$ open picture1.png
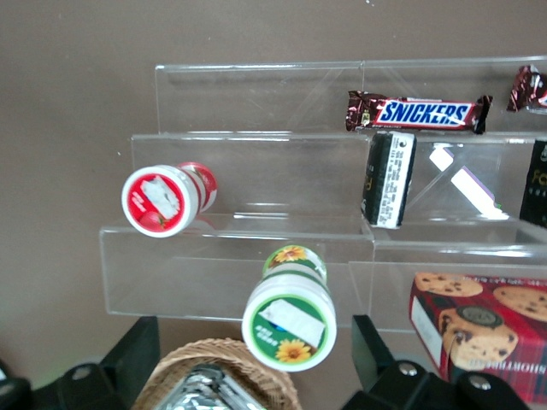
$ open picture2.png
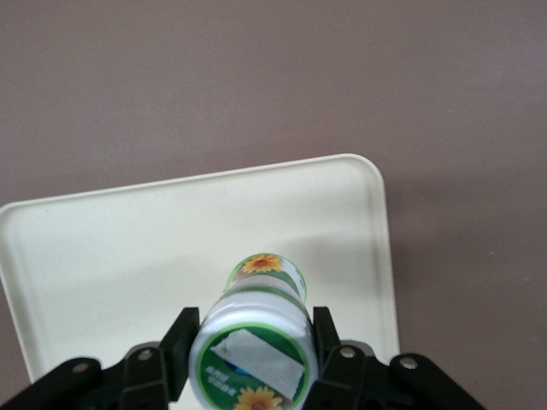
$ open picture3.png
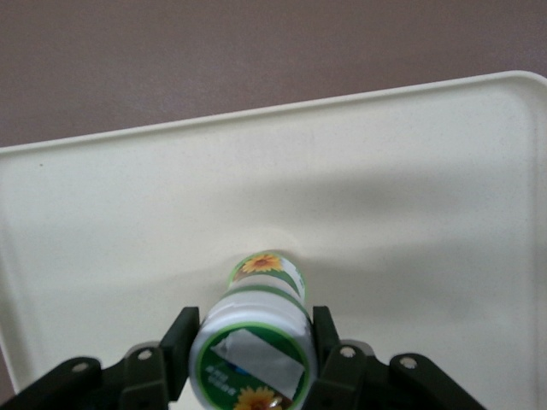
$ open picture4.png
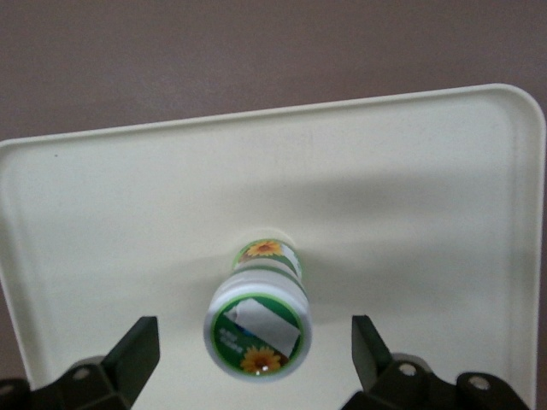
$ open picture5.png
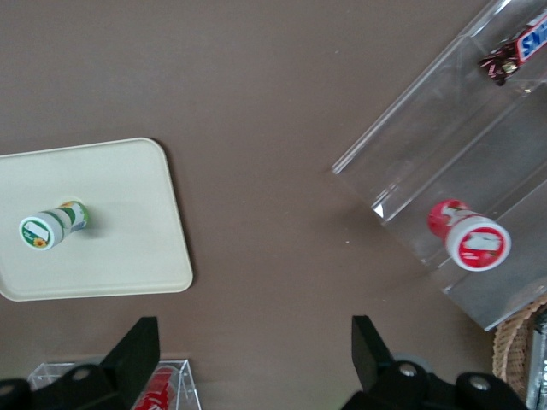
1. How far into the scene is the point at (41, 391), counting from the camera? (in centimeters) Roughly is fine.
The depth is 10 centimetres.
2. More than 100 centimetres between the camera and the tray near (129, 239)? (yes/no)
No
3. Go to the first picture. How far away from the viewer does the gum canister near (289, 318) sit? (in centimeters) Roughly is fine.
The camera is 19 centimetres from the gum canister near (289, 318).
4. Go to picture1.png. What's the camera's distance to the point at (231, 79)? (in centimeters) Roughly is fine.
39 centimetres or so.
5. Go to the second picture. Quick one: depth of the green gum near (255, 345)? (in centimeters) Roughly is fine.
Its depth is about 13 centimetres.
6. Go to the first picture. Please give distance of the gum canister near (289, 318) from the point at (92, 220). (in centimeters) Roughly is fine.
Estimated: 36 centimetres.
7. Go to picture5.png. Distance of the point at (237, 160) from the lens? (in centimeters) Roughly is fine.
50 centimetres or so.
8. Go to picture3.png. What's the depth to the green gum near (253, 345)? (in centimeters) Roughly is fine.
Somewhere near 13 centimetres.
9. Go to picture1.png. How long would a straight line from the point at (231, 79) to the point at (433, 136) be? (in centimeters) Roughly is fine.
That's roughly 24 centimetres.
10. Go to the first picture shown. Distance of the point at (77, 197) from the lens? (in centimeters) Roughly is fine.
Somewhere near 44 centimetres.
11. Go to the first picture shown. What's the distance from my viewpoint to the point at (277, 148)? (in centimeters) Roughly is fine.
Estimated at 40 centimetres.
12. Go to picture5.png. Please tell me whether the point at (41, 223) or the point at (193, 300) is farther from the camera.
The point at (193, 300), by depth.
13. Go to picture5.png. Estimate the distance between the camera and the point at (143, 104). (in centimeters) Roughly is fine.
Somewhere near 49 centimetres.
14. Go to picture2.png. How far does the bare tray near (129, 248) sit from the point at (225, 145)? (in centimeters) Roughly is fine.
It comes to 14 centimetres.
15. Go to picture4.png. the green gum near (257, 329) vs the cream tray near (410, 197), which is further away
The farther one is the cream tray.
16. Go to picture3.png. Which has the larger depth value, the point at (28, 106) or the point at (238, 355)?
It would be the point at (28, 106).
